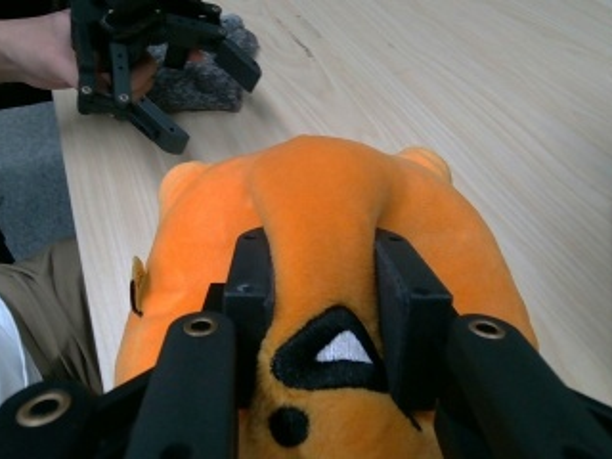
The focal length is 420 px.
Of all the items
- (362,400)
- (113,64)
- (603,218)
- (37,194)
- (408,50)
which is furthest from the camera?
(37,194)

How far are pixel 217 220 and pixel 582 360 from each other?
236 mm

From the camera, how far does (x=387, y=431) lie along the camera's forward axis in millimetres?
74

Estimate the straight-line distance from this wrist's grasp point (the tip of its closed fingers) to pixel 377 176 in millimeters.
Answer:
31

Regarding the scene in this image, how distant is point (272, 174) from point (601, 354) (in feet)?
0.778

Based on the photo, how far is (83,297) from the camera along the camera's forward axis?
1.246ft

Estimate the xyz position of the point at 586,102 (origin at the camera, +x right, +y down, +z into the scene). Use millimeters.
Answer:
(244, -111, 379)

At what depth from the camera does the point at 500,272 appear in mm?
116

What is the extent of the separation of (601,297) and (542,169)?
4.32 inches

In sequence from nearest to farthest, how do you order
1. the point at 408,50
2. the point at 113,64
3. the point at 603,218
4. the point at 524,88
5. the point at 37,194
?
1. the point at 113,64
2. the point at 603,218
3. the point at 524,88
4. the point at 408,50
5. the point at 37,194

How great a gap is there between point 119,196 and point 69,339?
144 mm

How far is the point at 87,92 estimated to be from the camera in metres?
0.251

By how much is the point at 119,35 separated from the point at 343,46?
0.246 metres

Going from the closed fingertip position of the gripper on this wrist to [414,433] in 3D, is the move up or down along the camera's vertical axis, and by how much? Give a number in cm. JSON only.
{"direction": "down", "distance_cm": 3.1}

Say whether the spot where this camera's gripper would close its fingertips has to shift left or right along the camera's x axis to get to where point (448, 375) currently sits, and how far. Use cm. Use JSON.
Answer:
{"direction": "right", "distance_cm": 2.4}

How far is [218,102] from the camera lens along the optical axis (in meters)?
0.381

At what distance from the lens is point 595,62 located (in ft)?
1.354

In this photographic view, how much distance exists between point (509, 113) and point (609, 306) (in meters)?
0.183

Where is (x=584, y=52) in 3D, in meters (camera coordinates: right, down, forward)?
(0.270, -0.173, 0.423)

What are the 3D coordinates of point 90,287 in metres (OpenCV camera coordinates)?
(-0.152, 0.041, 0.282)

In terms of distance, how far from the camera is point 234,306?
75 mm

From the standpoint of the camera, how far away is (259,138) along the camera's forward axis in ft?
1.203

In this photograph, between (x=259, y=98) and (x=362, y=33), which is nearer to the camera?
(x=259, y=98)

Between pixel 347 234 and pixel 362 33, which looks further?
pixel 362 33

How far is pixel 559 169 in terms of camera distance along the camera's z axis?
0.334 m

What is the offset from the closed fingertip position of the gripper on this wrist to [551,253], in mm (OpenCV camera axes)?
(163, 10, 177)

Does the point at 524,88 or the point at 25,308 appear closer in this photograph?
the point at 25,308
